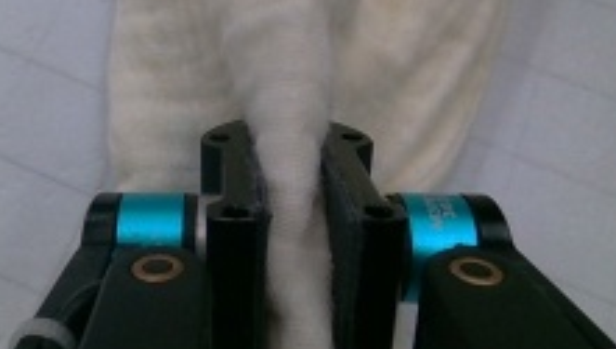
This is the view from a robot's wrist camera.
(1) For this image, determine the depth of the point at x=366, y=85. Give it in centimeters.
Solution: 10.4 centimeters
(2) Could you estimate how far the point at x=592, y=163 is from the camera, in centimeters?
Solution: 12.9 centimeters
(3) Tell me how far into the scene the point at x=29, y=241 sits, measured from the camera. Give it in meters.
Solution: 0.106 meters
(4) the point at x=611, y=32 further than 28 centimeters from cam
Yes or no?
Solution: no
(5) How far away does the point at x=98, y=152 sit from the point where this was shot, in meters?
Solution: 0.106 meters
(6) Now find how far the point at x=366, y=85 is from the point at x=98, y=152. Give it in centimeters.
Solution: 4.9 centimeters
